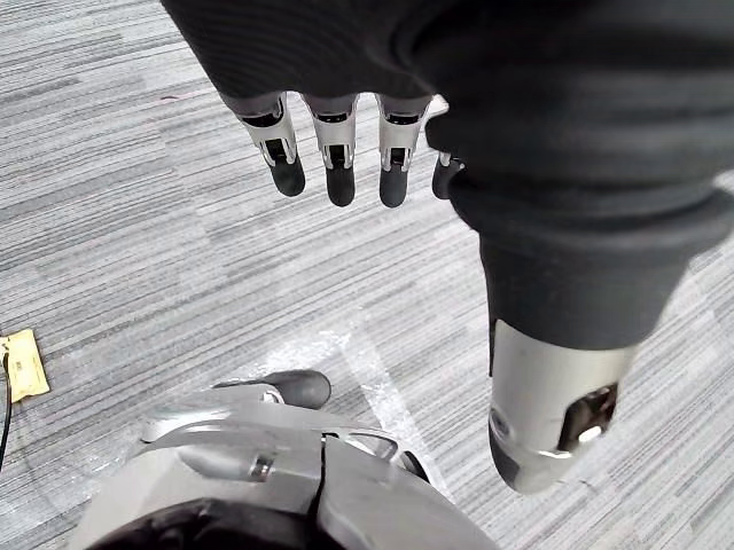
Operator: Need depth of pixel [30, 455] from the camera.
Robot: 44.4 centimetres.
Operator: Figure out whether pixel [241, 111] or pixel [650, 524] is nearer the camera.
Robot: Pixel [241, 111].
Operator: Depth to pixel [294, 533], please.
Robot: 11.4 centimetres.
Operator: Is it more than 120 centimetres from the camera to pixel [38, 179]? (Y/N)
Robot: N.
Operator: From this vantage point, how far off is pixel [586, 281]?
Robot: 6.1 centimetres.
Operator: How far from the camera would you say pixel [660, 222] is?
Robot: 5.3 centimetres.
